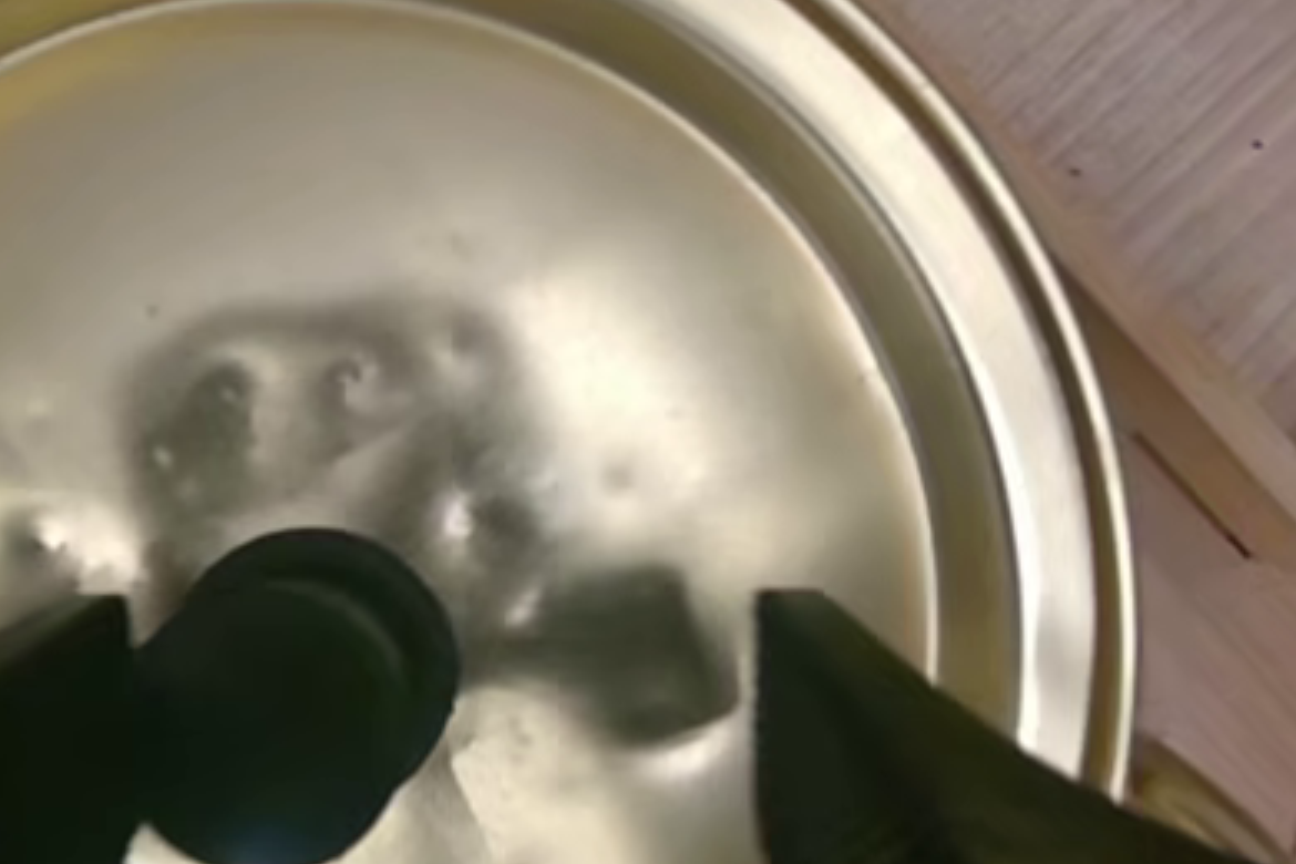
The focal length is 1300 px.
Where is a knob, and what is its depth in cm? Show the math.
Location: (294, 696)
Opposite edges: (177, 609), (394, 795)
Apparent size = √((394 - 177)² + (795 - 609)²) = 286 px
Real size ≈ 2.6 cm
Distance from the camera = focal length × real size / apparent size = 1300 × 2.6 / 286 = 11.8 cm
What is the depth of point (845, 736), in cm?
9.6
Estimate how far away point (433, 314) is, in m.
0.140
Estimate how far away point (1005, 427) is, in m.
0.136
